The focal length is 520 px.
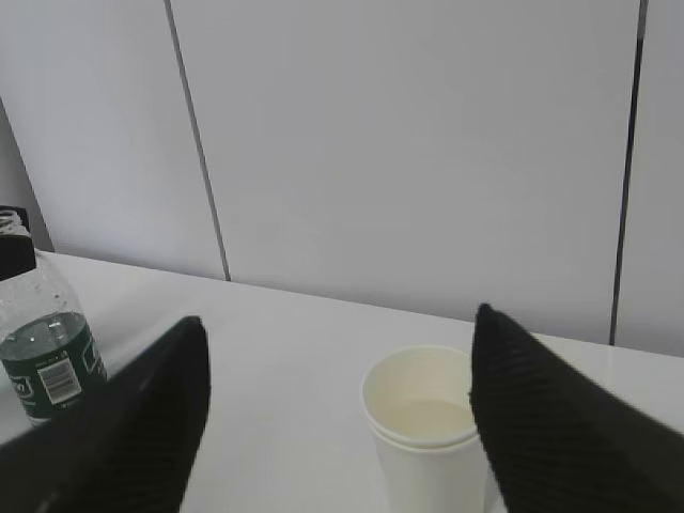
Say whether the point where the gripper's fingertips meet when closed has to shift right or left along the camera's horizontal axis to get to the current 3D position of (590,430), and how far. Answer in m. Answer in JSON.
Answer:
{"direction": "right", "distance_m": 0.035}

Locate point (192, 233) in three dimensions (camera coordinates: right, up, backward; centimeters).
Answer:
(-18.1, 0.4, -62.8)

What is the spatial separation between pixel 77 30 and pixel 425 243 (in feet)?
1.45

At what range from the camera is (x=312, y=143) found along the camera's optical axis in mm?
501

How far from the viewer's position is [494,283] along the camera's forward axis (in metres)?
0.48

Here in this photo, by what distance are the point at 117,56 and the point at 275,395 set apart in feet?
1.31

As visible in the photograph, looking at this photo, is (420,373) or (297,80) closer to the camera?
(420,373)

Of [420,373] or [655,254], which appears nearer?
[420,373]

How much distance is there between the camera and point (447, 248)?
0.48 metres

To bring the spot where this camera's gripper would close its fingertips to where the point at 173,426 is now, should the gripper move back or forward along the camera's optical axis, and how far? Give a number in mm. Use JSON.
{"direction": "back", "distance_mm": 23}

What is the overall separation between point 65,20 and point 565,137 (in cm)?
53.0

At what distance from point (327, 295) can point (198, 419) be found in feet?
1.52

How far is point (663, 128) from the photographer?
37.0cm

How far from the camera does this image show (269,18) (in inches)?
18.34

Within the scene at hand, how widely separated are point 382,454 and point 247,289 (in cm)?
35.4

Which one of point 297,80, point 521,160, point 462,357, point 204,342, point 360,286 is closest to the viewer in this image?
point 204,342

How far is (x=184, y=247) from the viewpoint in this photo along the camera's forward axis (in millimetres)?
647

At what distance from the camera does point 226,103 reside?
0.53 meters

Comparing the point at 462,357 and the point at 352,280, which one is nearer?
the point at 462,357

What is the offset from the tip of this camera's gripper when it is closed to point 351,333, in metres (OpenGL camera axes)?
(0.007, -0.065, -0.370)

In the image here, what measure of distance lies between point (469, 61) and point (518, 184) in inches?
4.18

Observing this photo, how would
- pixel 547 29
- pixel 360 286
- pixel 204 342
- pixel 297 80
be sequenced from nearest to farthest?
1. pixel 204 342
2. pixel 547 29
3. pixel 297 80
4. pixel 360 286

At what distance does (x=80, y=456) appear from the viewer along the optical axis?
2.70 inches

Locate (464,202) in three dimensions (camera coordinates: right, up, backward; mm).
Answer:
(105, 30, -459)

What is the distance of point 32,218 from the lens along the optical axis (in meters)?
0.80

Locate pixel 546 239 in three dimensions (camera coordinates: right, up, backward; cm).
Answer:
(16.9, -0.2, -44.1)

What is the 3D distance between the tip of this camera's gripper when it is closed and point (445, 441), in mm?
154
